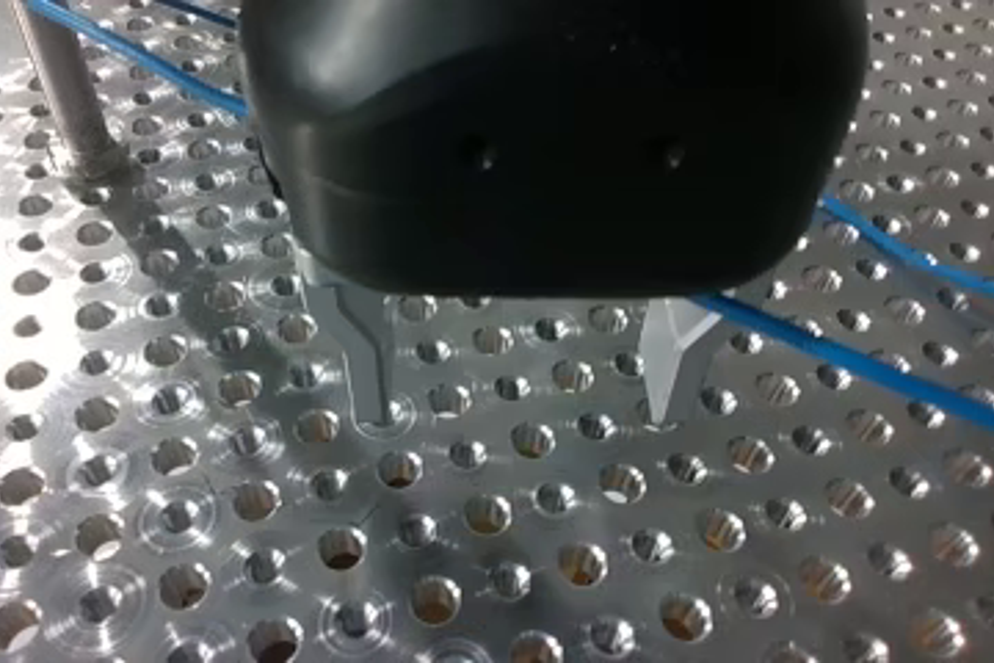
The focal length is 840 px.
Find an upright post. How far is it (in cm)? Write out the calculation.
Location: (67, 92)
Opposite edges: (44, 95), (88, 79)
Span in pixels = √((88 - 44)² + (95 - 79)²) = 47 px
Actual span ≈ 1.1 cm
Depth = focal length · actual span / span in pixels = 840 · 1.1 / 47 = 19.7 cm
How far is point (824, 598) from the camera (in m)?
0.155
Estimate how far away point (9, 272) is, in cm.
20.0
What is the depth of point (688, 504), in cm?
16.6
